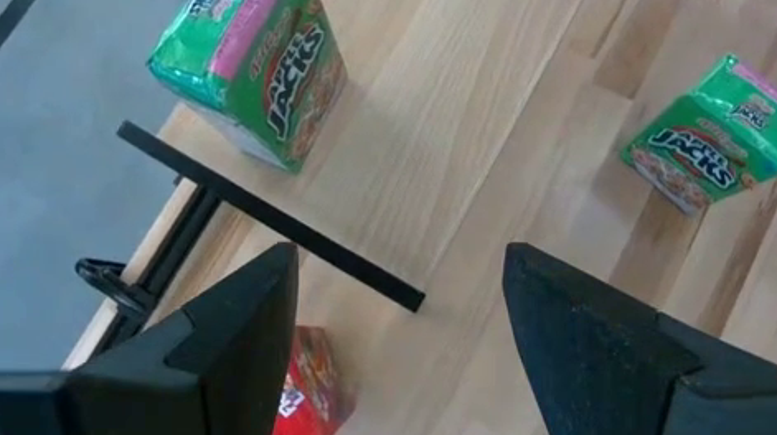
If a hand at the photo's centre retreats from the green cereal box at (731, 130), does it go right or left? left
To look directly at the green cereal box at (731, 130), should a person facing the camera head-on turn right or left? left
